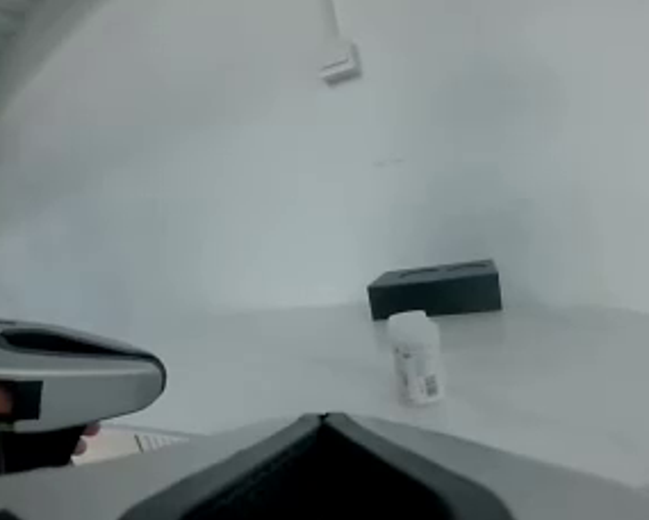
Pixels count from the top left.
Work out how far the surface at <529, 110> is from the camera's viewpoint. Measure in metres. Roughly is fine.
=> 0.60
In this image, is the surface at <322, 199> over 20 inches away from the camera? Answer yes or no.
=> yes
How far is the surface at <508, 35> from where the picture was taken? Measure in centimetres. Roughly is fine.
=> 58
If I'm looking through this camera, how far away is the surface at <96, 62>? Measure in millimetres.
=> 1078
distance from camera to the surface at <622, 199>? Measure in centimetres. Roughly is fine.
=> 55
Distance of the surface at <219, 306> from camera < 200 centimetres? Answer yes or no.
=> yes
